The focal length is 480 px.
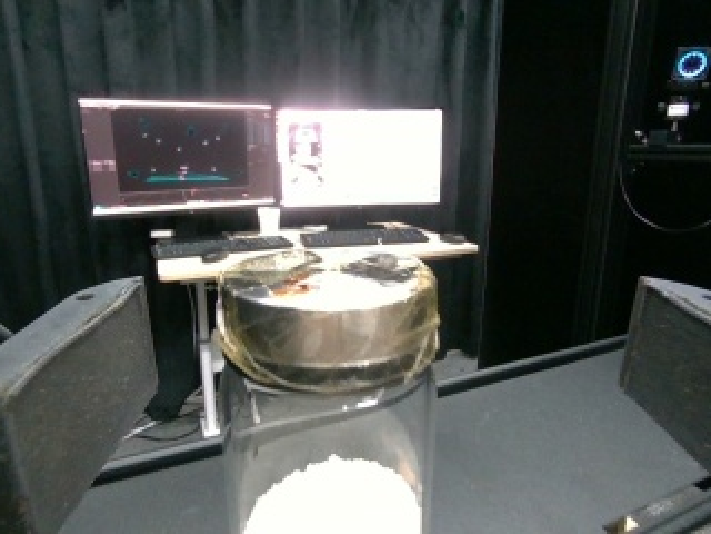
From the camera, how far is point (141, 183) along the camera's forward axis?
1637mm

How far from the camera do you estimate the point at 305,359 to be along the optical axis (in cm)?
10.0

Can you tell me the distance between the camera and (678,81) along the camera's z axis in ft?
3.99

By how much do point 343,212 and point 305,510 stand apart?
1.95 meters

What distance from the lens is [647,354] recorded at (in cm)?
8.8

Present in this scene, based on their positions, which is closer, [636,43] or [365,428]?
[365,428]

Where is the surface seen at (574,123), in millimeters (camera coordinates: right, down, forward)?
(628, -412, 1405)

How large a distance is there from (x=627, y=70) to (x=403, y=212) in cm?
108.6

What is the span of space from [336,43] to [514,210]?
0.99 metres

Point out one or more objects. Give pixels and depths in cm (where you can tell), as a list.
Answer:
- glass jar (327, 466)
- metal lid (327, 317): 9.7 cm

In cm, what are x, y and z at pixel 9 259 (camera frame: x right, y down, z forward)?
(-123.6, -2.8, 166.9)

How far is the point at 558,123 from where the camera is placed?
1.45m

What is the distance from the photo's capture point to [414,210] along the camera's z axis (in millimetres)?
2220

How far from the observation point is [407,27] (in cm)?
204.0

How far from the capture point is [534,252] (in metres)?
1.59

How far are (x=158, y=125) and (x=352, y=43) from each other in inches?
33.61

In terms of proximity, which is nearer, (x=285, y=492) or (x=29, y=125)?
(x=285, y=492)

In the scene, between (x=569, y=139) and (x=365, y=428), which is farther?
(x=569, y=139)
